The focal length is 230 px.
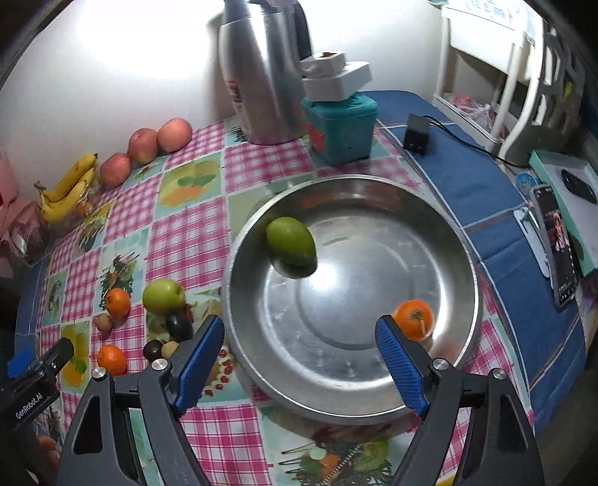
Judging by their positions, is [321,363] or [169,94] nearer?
[321,363]

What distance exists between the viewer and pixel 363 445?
132 millimetres

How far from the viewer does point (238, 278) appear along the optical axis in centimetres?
20.2

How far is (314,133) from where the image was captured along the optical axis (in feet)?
0.896

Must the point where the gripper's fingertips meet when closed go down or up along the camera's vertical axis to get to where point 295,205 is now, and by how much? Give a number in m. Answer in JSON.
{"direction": "up", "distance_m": 0.091}

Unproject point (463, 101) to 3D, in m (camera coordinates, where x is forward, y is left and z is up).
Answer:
(0.339, -0.392, 0.369)

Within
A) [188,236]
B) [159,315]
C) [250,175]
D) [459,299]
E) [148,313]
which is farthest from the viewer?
[250,175]

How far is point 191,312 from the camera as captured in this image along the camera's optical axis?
0.714 feet

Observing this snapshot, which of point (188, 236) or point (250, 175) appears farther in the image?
point (250, 175)

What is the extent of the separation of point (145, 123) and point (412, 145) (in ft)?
1.710

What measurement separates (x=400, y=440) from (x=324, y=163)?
0.327m

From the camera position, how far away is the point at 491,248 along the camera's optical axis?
8.08 inches

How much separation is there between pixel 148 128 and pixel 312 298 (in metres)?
0.492

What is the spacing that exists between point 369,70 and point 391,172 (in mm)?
154

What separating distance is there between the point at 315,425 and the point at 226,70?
16.95 inches

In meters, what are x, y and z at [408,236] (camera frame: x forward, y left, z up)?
(0.224, -0.118, 0.022)

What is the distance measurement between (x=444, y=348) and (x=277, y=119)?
14.01 inches

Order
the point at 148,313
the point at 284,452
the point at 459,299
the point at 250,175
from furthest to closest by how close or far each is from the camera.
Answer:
1. the point at 250,175
2. the point at 148,313
3. the point at 459,299
4. the point at 284,452

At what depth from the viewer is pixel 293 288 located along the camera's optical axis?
21.8cm

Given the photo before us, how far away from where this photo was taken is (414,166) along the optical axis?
0.278 meters

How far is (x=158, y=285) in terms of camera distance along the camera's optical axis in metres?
0.197

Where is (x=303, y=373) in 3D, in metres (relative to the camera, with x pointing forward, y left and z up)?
(0.176, -0.005, -0.098)

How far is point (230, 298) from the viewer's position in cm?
18.8

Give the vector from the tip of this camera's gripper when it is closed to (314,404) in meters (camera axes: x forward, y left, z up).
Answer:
(0.013, -0.011, -0.071)

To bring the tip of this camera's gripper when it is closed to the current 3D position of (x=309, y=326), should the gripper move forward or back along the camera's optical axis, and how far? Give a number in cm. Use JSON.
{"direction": "forward", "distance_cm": 7.0}

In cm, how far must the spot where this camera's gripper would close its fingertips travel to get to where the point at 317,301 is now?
8.2

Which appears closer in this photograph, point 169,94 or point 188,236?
point 188,236
